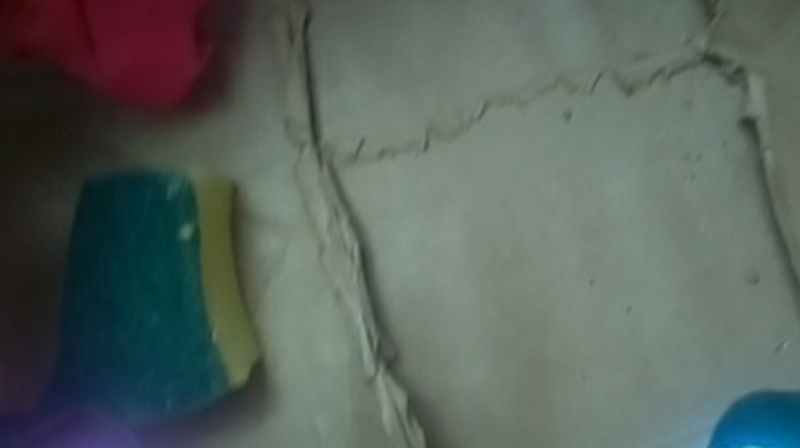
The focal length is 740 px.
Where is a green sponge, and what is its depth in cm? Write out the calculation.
Location: (157, 337)
Edges: (149, 418), (179, 176)
Span in pixels = sqrt((179 - 149)^2 + (418 - 176)^2) = 244 px
Actual span: about 4.9 cm
Distance from the camera = focal length * actual span / span in pixels = 740 * 4.9 / 244 = 14.9 cm
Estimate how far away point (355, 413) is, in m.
0.166
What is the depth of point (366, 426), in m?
0.161
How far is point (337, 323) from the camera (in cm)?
17.4
